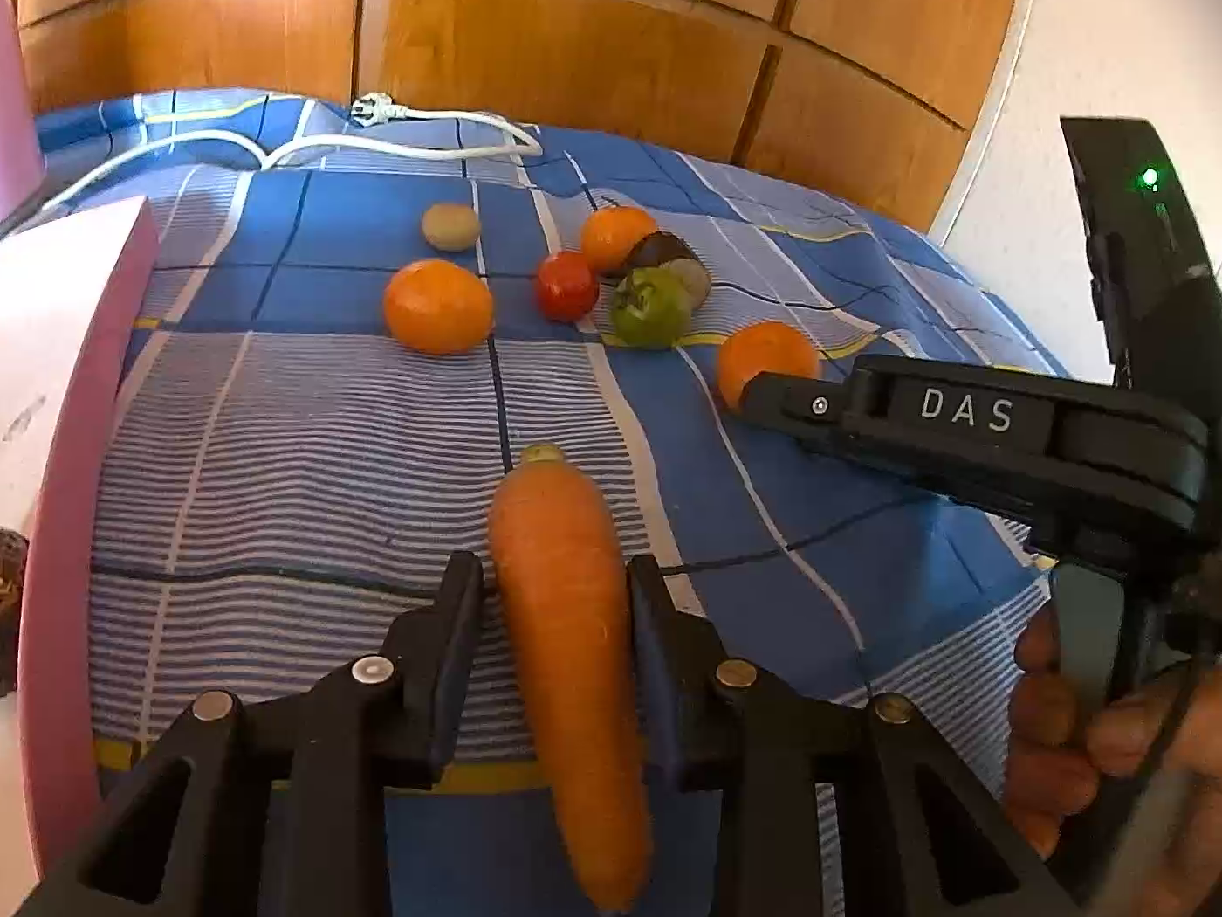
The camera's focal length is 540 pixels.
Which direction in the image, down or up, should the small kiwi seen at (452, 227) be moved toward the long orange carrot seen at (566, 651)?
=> down
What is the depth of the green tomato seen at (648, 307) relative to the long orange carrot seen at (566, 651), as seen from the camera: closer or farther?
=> farther
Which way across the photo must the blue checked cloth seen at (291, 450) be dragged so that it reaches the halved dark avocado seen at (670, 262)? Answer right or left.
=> right
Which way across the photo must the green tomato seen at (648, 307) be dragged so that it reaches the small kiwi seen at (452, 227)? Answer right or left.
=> left
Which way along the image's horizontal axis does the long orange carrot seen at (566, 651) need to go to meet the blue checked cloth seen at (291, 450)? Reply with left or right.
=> left
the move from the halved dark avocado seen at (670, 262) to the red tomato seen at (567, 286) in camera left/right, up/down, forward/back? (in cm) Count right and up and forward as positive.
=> [-4.5, -1.4, -0.9]
